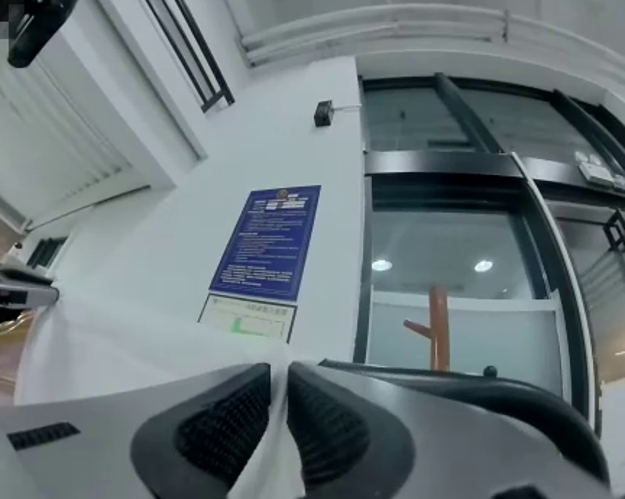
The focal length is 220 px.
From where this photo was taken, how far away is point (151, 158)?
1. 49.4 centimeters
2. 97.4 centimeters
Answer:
2
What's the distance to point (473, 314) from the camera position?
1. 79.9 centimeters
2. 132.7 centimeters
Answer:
1
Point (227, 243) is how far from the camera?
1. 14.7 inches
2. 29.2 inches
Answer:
2
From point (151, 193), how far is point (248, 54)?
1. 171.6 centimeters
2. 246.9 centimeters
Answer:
2
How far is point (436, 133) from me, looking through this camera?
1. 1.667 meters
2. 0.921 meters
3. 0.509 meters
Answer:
1
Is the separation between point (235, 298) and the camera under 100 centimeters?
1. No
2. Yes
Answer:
2
